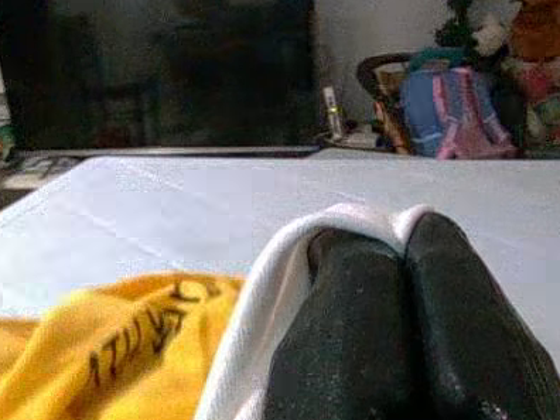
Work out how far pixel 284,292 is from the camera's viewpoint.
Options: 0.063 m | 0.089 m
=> 0.089 m
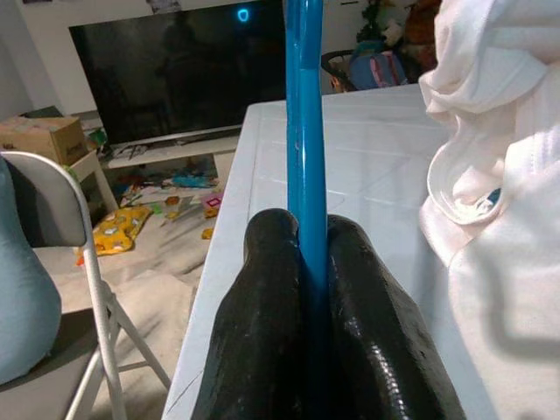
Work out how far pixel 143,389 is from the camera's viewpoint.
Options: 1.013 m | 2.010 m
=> 1.013 m
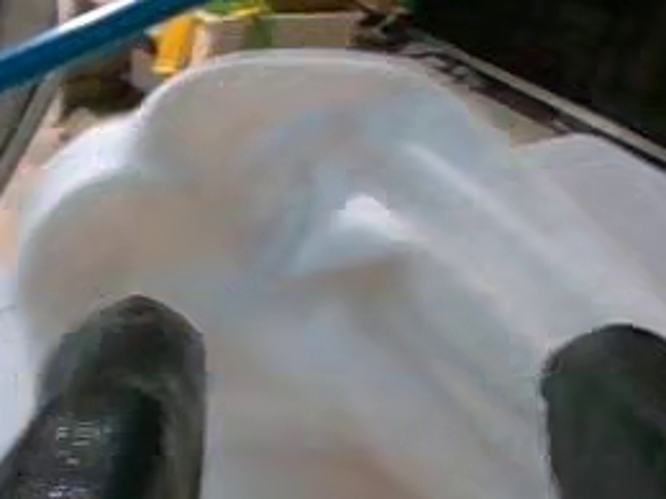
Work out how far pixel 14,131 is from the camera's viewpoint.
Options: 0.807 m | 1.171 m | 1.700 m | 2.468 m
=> 0.807 m
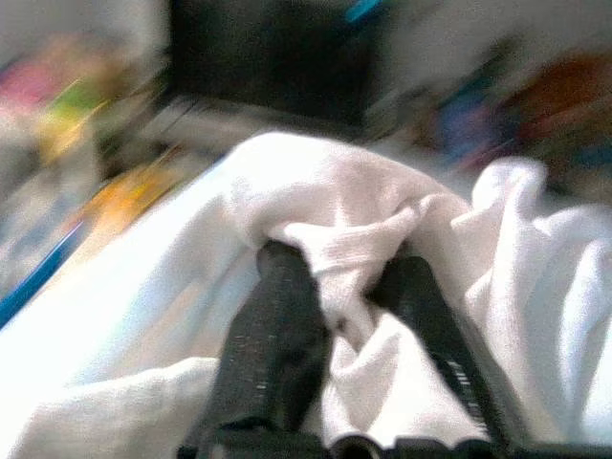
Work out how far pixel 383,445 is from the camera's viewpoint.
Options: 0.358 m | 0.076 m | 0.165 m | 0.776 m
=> 0.076 m
